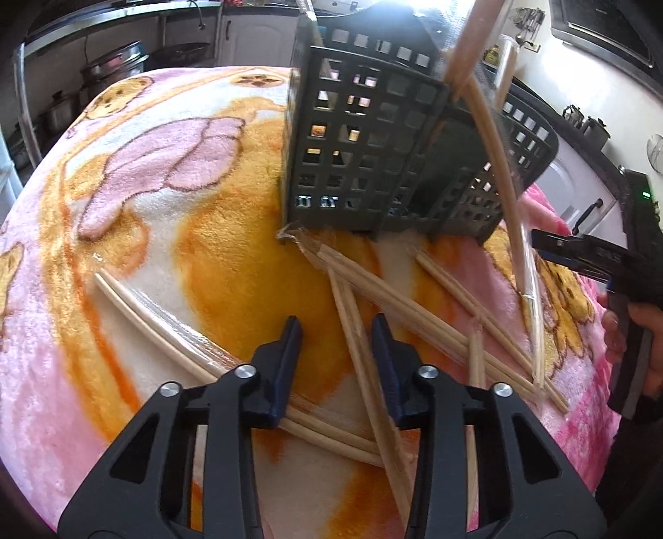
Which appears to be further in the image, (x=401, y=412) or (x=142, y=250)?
(x=142, y=250)

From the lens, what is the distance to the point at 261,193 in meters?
0.167

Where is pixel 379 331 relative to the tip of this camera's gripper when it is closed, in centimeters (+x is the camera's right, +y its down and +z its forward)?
(2.2, -0.5, -2.2)

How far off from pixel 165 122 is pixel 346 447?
321 mm

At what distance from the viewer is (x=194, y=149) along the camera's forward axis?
18.2 centimetres

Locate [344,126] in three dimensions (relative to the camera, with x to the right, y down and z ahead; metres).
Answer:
(0.006, -0.062, 0.102)

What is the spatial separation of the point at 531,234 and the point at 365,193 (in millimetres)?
181

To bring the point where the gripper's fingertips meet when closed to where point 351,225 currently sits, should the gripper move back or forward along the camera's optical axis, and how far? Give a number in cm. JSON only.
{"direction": "forward", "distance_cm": 2.4}

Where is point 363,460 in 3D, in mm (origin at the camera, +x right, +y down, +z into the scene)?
(14, 86, 88)

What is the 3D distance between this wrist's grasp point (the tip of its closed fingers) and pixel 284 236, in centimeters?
5.9

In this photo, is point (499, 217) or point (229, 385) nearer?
point (229, 385)

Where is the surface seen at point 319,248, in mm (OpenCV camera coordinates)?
(-6, -9, 146)

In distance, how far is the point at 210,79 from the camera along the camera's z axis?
1.000 feet

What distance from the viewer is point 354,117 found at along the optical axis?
9.5cm

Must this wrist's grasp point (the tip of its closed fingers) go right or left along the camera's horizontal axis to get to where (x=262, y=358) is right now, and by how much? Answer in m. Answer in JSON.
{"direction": "left", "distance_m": 0.025}

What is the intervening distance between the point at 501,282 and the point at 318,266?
150mm

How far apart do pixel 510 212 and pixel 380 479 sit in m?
0.160

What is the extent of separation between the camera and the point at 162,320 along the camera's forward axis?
0.340 feet

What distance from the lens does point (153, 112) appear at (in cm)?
21.6

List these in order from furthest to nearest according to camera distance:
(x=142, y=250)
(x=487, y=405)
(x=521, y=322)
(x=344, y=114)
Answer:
(x=521, y=322) → (x=142, y=250) → (x=344, y=114) → (x=487, y=405)

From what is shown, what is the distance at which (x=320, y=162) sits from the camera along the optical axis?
11.3 centimetres

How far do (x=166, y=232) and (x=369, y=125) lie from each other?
0.419ft

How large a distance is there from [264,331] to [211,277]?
0.041m

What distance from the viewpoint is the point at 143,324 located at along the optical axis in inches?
3.85

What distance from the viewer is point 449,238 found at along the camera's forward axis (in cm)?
18.5

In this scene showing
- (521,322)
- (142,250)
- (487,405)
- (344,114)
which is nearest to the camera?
(487,405)

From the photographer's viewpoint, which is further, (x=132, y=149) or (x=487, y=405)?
(x=132, y=149)
